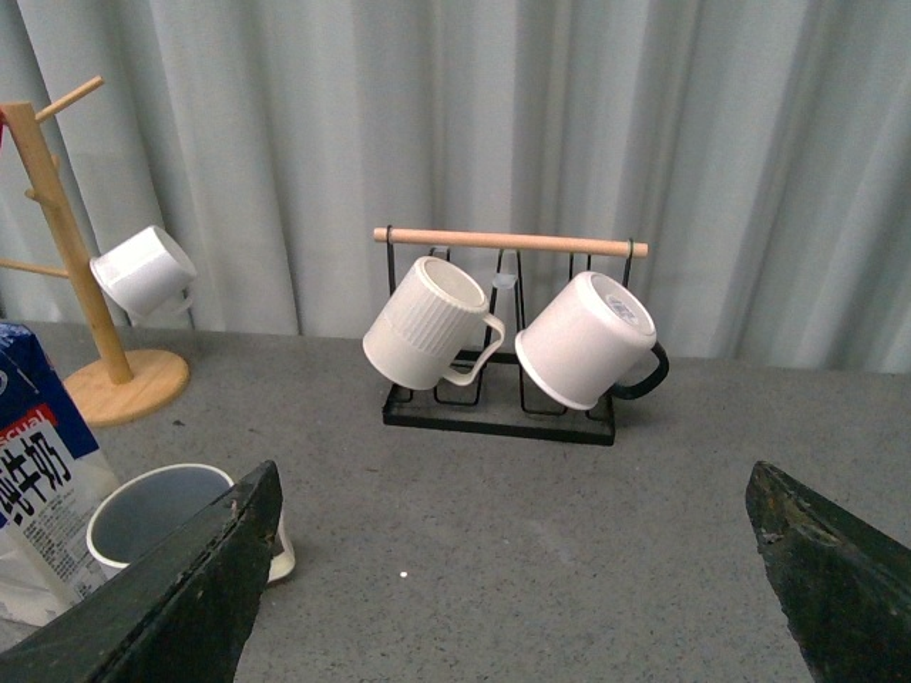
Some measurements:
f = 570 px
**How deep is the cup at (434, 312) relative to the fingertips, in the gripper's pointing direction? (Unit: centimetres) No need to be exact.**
35

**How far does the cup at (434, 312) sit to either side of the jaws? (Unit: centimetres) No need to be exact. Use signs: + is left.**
+3

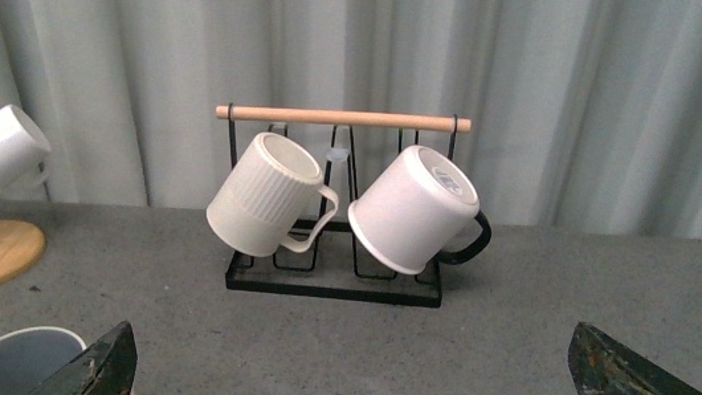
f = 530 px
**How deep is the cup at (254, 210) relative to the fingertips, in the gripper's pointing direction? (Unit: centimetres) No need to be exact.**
35

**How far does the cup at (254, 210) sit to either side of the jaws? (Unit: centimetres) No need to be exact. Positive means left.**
+5

